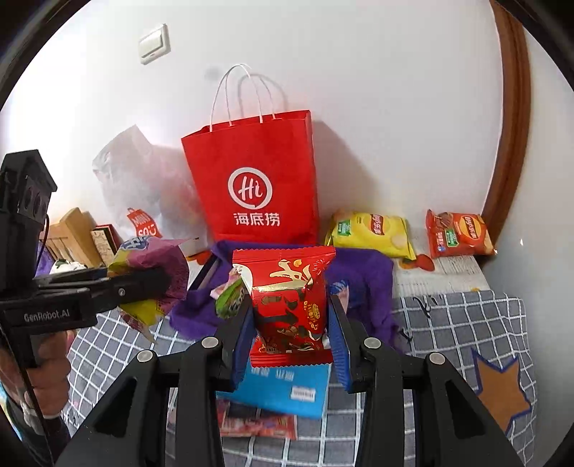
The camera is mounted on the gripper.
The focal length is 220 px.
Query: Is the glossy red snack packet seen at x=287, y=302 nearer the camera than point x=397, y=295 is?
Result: yes
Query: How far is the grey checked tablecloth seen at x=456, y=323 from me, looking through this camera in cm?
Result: 27.7 cm
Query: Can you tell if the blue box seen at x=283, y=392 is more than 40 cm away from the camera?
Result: no
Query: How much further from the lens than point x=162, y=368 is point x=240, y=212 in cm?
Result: 35.9 cm
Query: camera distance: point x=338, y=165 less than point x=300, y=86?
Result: no
